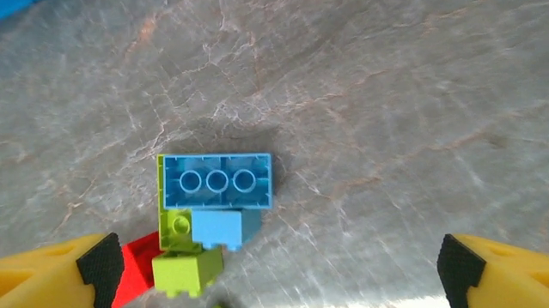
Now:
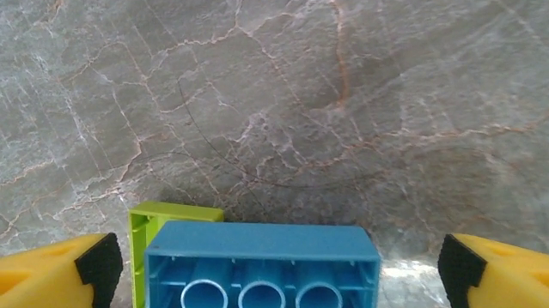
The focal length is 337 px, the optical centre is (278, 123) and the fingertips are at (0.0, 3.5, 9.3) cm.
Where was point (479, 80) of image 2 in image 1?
[319, 73]
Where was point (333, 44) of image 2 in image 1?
[253, 64]
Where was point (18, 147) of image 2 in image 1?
[99, 136]
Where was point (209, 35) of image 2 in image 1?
[196, 67]
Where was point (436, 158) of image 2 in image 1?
[305, 113]
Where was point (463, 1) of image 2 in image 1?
[307, 39]
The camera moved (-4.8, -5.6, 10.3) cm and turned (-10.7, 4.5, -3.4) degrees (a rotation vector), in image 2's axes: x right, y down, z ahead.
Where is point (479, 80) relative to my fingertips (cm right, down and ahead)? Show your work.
In image 1: (319, 73)
Lens distortion: small
Without the rotation = (319, 73) rotated by (10.7, -4.5, 3.4) degrees = (298, 9)
Shift in x = 298 - 479 = -181 px
Pixels from centre = 298 - 278 = 20 px
Depth = (focal length × move right - pixels from centre × move ahead) / shift = (337 × (-4.8) - 20 × 10.3) / (-181) = (-1617.6 - 206) / (-181) = -1823.6 / (-181) = 10.1 cm
Right of the camera = (x - centre x) × depth / focal length = (479 - 278) × 10.1 / 337 = 6.0 cm
Down from the camera = (y - centre y) × depth / focal length = (80 - 123) × 10.1 / 337 = -1.3 cm
From the fingertips = (right, down, depth) - fingertips = (6.0, -1.3, 10.1) - (0.0, 3.5, 9.3) = (6.0, -4.8, 0.8) cm
Between the fingers? no
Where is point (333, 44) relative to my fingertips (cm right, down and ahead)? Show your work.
In image 1: (253, 64)
Lens distortion: small
Without the rotation = (253, 64) rotated by (10.7, -4.5, 3.4) degrees = (230, -7)
Shift in x = 230 - 333 = -103 px
Pixels from centre = 230 - 278 = -48 px
Depth = (focal length × move right - pixels from centre × move ahead) / shift = (337 × (-4.8) - (-48) × 10.3) / (-103) = (-1617.6 - (-494.4)) / (-103) = -1123.2 / (-103) = 10.9 cm
Right of the camera = (x - centre x) × depth / focal length = (333 - 278) × 10.9 / 337 = 1.8 cm
Down from the camera = (y - centre y) × depth / focal length = (44 - 123) × 10.9 / 337 = -2.6 cm
From the fingertips = (right, down, depth) - fingertips = (1.8, -2.6, 10.9) - (0.0, 3.5, 9.3) = (1.8, -6.1, 1.6) cm
Between the fingers? no
